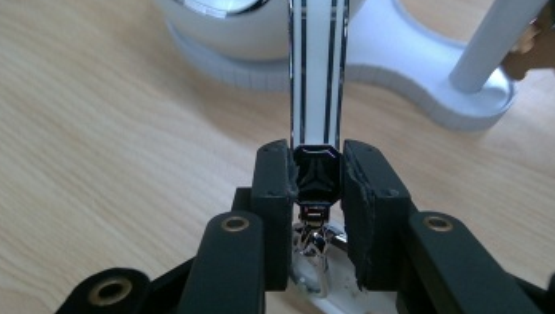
What's the range from the camera to the surface at (232, 225)? [mm] -> 73
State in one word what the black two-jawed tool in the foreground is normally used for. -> Gripping
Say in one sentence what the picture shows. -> A black gripper is grasping the dark end of a white strip with dark lines above a light wood-grain surface, near a white stand.
The white post at pixel (509, 15) is how far from the camera? [mm] -> 156
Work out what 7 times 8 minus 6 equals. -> It equals 50.
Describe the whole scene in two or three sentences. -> A black two-jawed gripper holds a dark, faceted piece at the end of a long white strip with dark lines and shiny edges. Below the jaws are a shiny metal clasp-like part and a pale, flat object. Behind them, a white stand with a rounded base and a post rests on a light wood-grain surface.
From where this photo was taken, how far away is the surface at (176, 3)? [mm] -> 160
